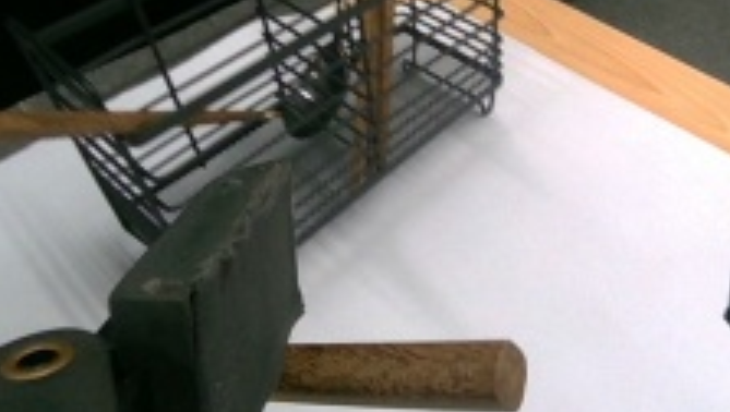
<question>Say the depth of the point at (417, 305). Roughly is fine.</question>
<answer>339 mm</answer>
<question>From the camera's point of view, is the point at (584, 89) or the point at (607, 361) farther away?</question>
<answer>the point at (584, 89)</answer>
<question>Give me the range from the camera to the point at (132, 204). Roughly is fine.</question>
<answer>346 mm</answer>
<question>Roughly how far is the point at (584, 89) from the point at (682, 99) in the actual scene? Roughly is fine.</question>
<answer>73 mm</answer>
<question>Depth-wise, the point at (682, 99) or the point at (289, 410): which comes first?</question>
<answer>the point at (289, 410)</answer>
